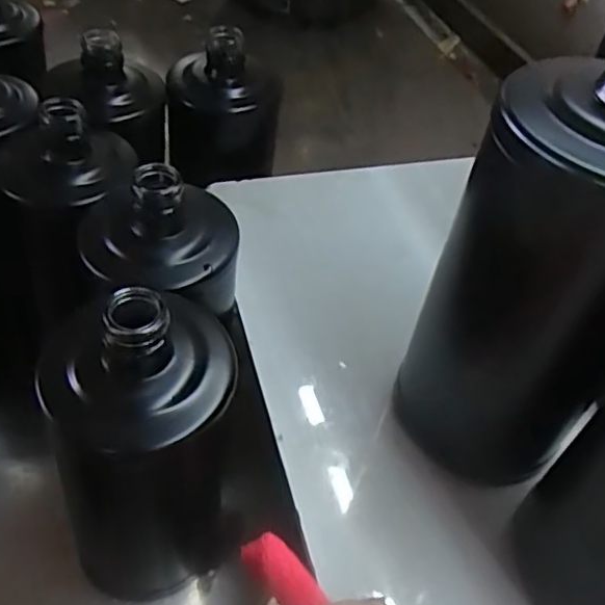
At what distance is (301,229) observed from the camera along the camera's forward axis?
0.41 metres

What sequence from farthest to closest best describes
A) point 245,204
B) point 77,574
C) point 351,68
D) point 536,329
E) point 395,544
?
point 351,68 > point 245,204 > point 77,574 > point 395,544 > point 536,329

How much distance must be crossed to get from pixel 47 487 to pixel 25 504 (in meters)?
0.01

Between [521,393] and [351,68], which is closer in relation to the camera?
[521,393]

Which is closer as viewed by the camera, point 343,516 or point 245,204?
point 343,516

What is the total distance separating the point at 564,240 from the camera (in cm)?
21.9

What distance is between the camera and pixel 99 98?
0.38 meters

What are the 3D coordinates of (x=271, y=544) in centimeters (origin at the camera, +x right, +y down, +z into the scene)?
(-1.4, 10.3, 28.2)

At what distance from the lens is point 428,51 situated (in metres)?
0.82

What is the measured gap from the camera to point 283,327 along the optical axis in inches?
14.26

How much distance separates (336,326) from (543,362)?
134mm

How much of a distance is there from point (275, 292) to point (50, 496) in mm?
184

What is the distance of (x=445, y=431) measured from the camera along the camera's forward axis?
303mm

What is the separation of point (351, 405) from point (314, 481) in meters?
0.05

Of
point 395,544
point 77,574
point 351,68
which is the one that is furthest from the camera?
point 351,68

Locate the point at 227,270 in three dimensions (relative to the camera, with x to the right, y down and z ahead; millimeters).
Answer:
(-37, -16, 304)

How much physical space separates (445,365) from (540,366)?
4.6 cm

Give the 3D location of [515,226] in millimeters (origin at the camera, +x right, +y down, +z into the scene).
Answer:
(74, -27, 226)

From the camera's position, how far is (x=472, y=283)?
26.0 centimetres

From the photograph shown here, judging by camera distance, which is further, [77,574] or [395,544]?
[77,574]

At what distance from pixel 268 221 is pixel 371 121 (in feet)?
1.13

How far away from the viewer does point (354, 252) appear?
0.40 meters

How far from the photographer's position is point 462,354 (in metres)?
0.28
